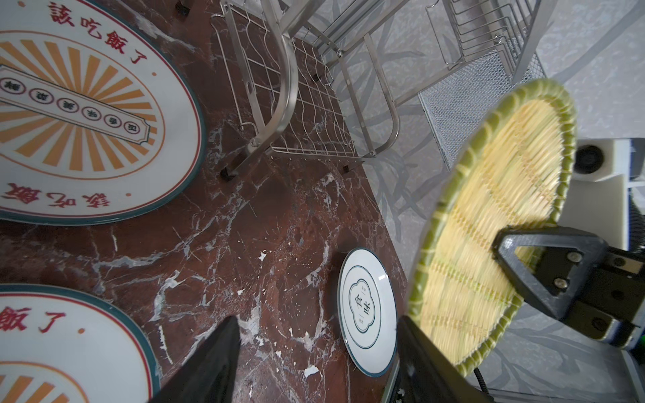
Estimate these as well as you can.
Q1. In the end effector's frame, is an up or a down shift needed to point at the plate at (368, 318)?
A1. down

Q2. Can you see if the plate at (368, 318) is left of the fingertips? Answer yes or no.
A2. no

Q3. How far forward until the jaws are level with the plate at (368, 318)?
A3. 227 mm

